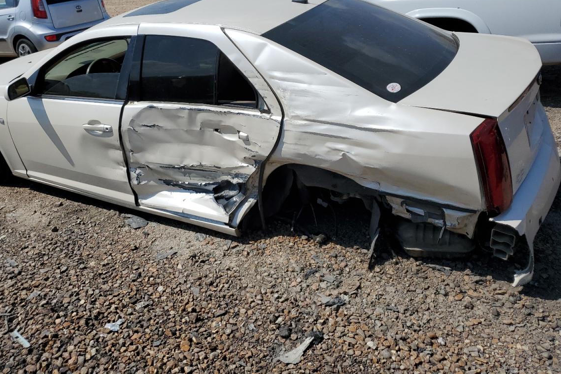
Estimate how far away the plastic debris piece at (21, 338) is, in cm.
279.9
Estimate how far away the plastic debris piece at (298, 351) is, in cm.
249.2
